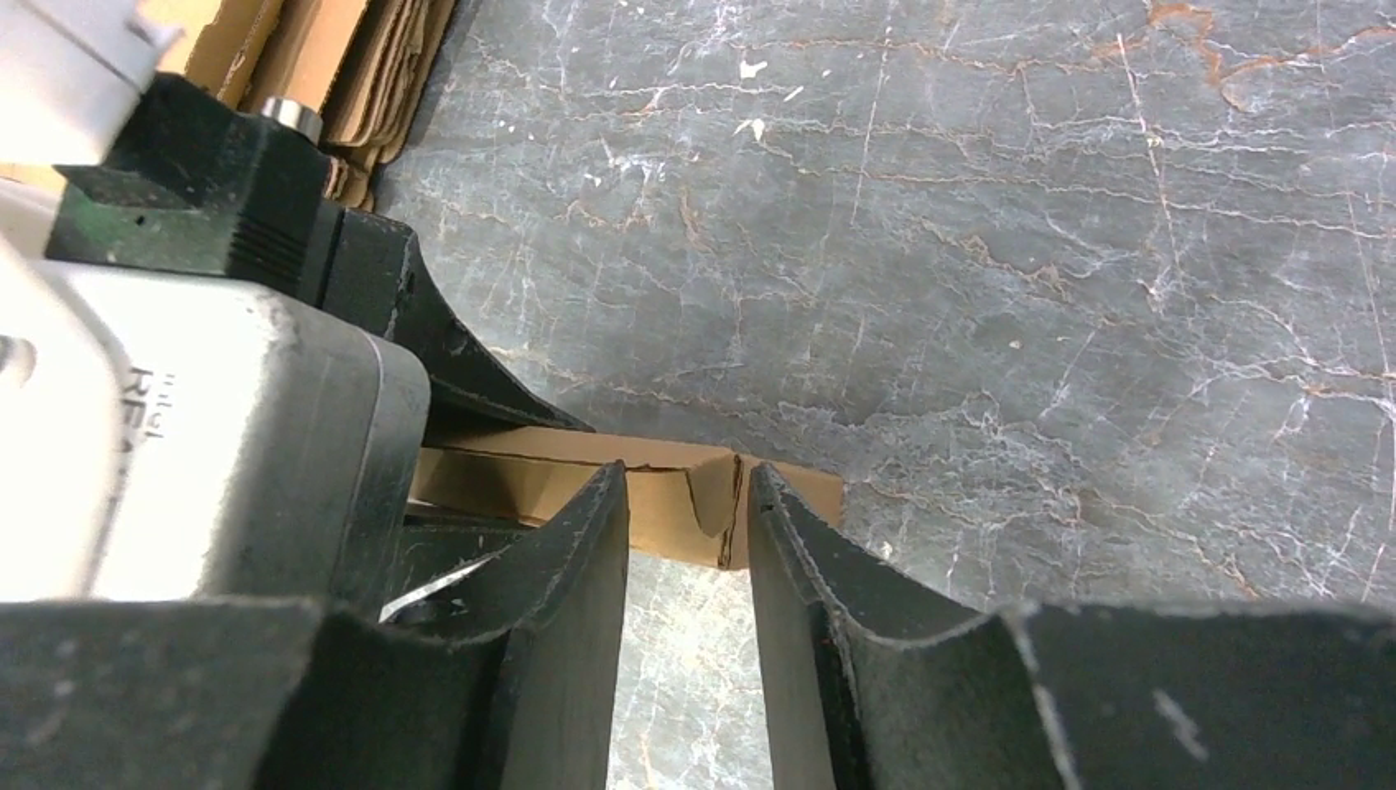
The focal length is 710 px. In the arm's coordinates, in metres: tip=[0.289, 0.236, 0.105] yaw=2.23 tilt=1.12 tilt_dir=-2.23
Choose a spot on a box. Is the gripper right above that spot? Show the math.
Box: at (511, 473)
Going straight down, the gripper lands at: (687, 477)
Gap right in the picture ≈ -0.058 m
Gap up in the picture ≈ 0.003 m
Picture right, in the arm's axes = (cos(yaw), sin(yaw)) = (cos(2.23), sin(2.23)) = (-0.612, 0.790)
Picture up, in the arm's axes = (-sin(yaw), cos(yaw)) = (-0.790, -0.612)
Move = gap right * picture right + gap up * picture up = -0.058 * (-0.612, 0.790) + 0.003 * (-0.790, -0.612) = (0.033, -0.048) m
Target = tip + move = (0.289, 0.236) + (0.033, -0.048) = (0.322, 0.188) m
Length of the move = sqrt(0.033^2 + (-0.048)^2) = 0.058 m
Lined up (within 0.02 m)? 0.058 >= 0.02, so no
